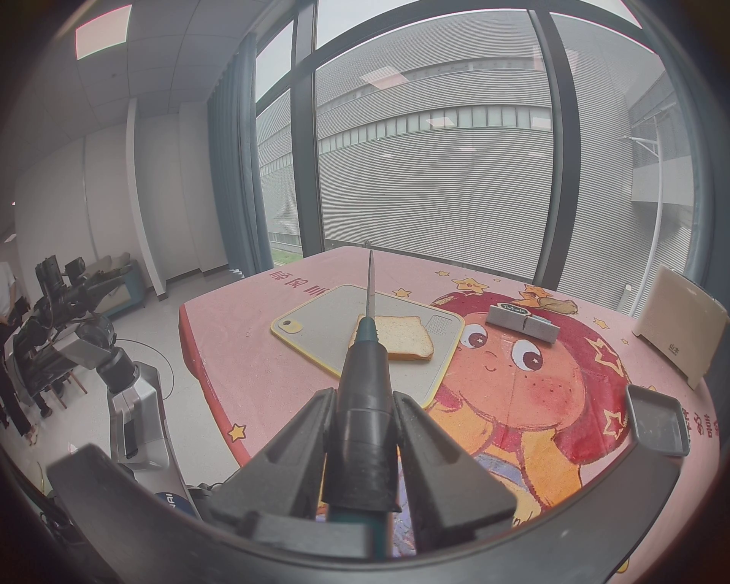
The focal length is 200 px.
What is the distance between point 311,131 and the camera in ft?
3.667

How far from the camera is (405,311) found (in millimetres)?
312

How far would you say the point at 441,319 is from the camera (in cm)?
28.7

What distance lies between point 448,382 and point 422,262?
0.395m

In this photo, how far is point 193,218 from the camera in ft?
7.458

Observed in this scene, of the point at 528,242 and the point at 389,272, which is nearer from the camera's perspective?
the point at 389,272

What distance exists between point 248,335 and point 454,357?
0.947ft

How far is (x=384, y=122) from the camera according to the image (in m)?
0.840

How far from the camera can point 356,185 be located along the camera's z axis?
1.130 m

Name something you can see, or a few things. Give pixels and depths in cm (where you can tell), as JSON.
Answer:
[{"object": "white toaster", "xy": [680, 324]}, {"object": "small dark plate", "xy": [656, 421]}, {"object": "black knife", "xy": [369, 286]}, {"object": "grey cutting board", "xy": [324, 324], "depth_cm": 28.5}]

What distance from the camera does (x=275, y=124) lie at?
1267 millimetres

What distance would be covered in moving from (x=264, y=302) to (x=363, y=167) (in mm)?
1041

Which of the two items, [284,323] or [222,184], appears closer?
[284,323]

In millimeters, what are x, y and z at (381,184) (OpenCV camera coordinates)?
(97, -604, 1019)

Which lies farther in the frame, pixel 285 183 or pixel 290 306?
pixel 285 183

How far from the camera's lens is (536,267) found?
0.675 metres

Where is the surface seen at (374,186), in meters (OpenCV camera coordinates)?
(0.060, -0.610, 1.051)

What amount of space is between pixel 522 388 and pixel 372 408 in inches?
8.20
